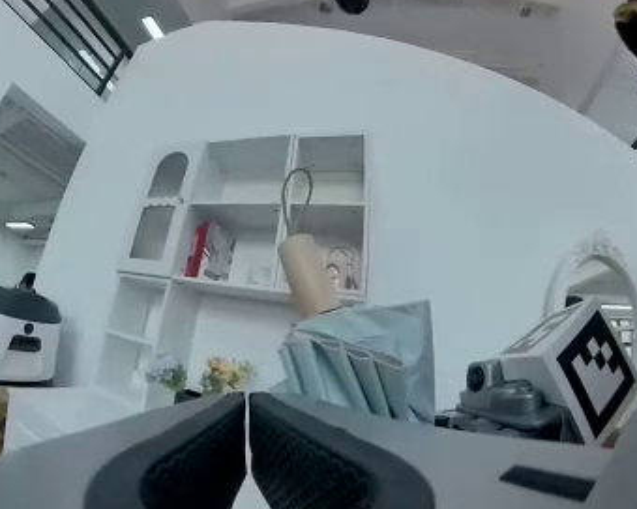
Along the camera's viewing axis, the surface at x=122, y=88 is 187.8 centimeters out.
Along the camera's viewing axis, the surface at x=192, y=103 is 159.8 centimeters out.
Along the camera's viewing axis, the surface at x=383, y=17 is 357.7 centimeters out.
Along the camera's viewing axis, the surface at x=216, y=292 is 109.9 centimeters out.
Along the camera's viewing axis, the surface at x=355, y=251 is 108.5 centimeters out.
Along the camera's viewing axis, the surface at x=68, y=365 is 108.3 centimeters out.
